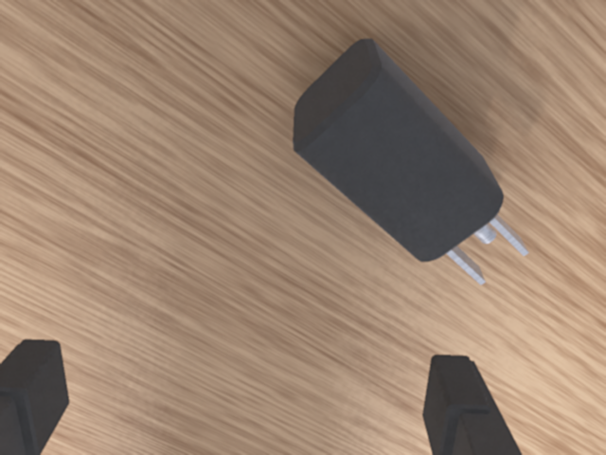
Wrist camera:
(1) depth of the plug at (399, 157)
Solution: About 11.8 centimeters.
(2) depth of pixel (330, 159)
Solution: About 11.8 centimeters.
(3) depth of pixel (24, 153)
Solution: About 15.1 centimeters.
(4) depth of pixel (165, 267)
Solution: About 17.2 centimeters.
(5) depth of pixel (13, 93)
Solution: About 14.2 centimeters.
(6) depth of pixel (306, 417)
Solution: About 21.0 centimeters.
